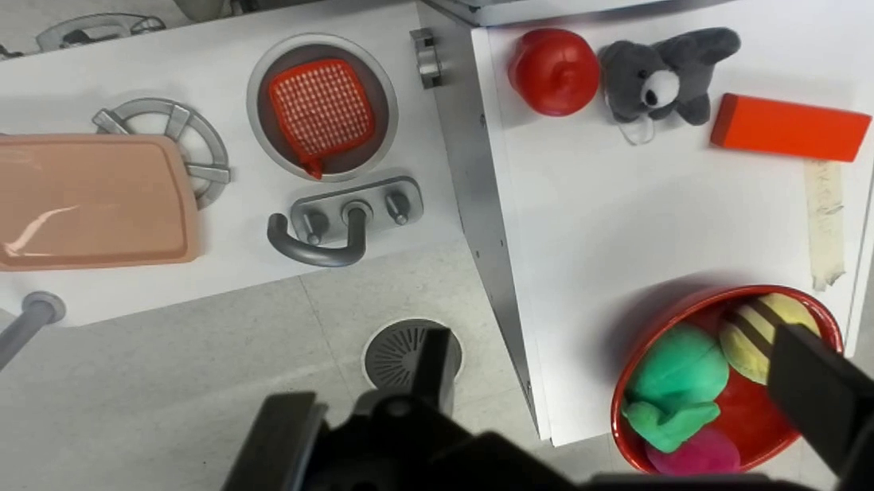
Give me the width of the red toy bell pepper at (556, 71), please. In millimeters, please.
38
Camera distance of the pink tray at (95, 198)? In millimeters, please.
620
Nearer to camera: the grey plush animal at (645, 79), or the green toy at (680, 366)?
grey plush animal
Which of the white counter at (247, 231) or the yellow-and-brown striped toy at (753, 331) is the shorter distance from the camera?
yellow-and-brown striped toy
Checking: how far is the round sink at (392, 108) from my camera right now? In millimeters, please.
671
